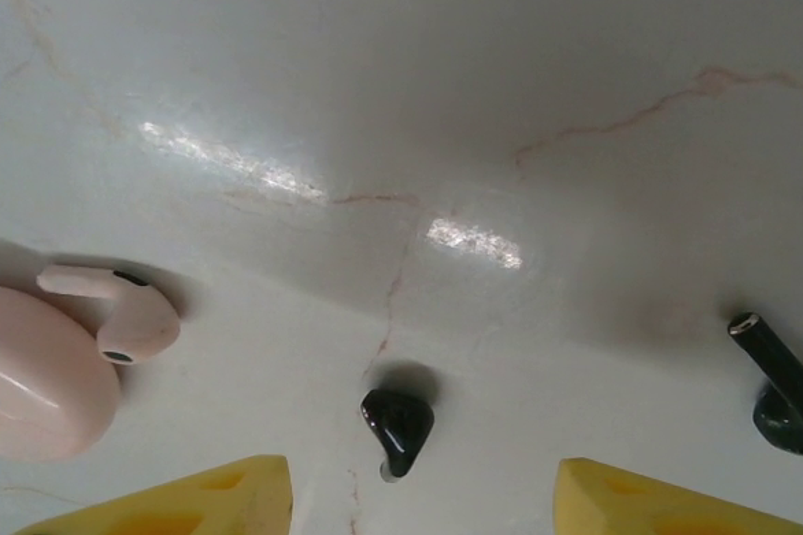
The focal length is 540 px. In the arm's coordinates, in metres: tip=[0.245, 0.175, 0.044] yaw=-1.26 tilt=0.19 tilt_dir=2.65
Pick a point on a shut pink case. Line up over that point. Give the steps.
Shut pink case: at (36, 371)
Spot straight below the gripper: (441, 368)
Offset right in the image ≈ -0.085 m
Offset up in the image ≈ 0.002 m
Image right, in the arm's axes = (cos(yaw), sin(yaw)) = (cos(-1.26), sin(-1.26)) = (0.306, -0.952)
Image up, in the arm's axes = (-sin(yaw), cos(yaw)) = (0.952, 0.306)
Move = offset right × image right + offset up × image up = -0.085 × (0.306, -0.952) + 0.002 × (0.952, 0.306) = (-0.024, 0.082) m
New position = tip + move = (0.245, 0.175) + (-0.024, 0.082) = (0.221, 0.257) m
Length of the move = √((-0.024)² + 0.082²) = 0.085 m
Lined up already (within 0.02 m)? 0.085 ≥ 0.02, so no
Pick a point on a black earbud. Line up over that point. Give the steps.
Black earbud: at (395, 428)
Spot straight below the gripper: (441, 368)
Offset right in the image ≈ -0.009 m
Offset up in the image ≈ -0.011 m
Image right, in the arm's axes = (cos(yaw), sin(yaw)) = (cos(-1.26), sin(-1.26)) = (0.306, -0.952)
Image up, in the arm's axes = (-sin(yaw), cos(yaw)) = (0.952, 0.306)
Move = offset right × image right + offset up × image up = -0.009 × (0.306, -0.952) + (-0.011) × (0.952, 0.306) = (-0.013, 0.005) m
New position = tip + move = (0.245, 0.175) + (-0.013, 0.005) = (0.232, 0.180) m
Length of the move = √((-0.013)² + 0.005²) = 0.014 m
Lined up already (within 0.02 m)? 0.014 < 0.02, so yes
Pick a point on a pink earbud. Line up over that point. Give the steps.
Pink earbud: at (124, 314)
Spot straight below the gripper: (441, 368)
Offset right in the image ≈ -0.066 m
Offset up in the image ≈ 0.015 m
Image right, in the arm's axes = (cos(yaw), sin(yaw)) = (cos(-1.26), sin(-1.26)) = (0.306, -0.952)
Image up, in the arm's axes = (-sin(yaw), cos(yaw)) = (0.952, 0.306)
Move = offset right × image right + offset up × image up = -0.066 × (0.306, -0.952) + 0.015 × (0.952, 0.306) = (-0.006, 0.067) m
New position = tip + move = (0.245, 0.175) + (-0.006, 0.067) = (0.239, 0.242) m
Length of the move = √((-0.006)² + 0.067²) = 0.067 m
Lined up already (within 0.02 m)? 0.067 ≥ 0.02, so no
